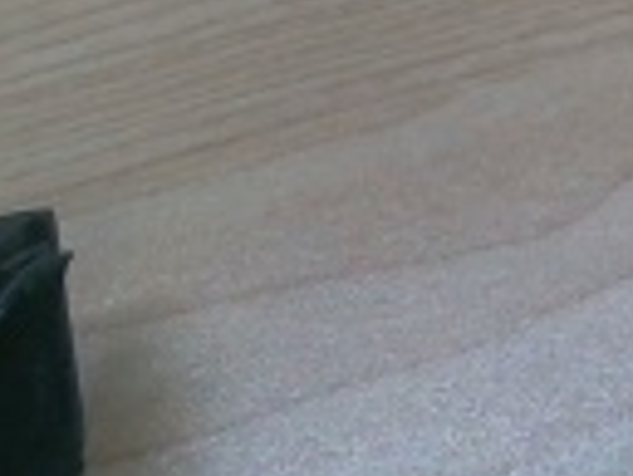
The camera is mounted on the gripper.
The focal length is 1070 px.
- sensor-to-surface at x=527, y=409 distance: 0.097 m.
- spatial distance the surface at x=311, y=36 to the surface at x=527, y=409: 0.047 m.
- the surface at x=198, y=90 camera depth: 0.116 m.
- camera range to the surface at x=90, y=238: 0.111 m.
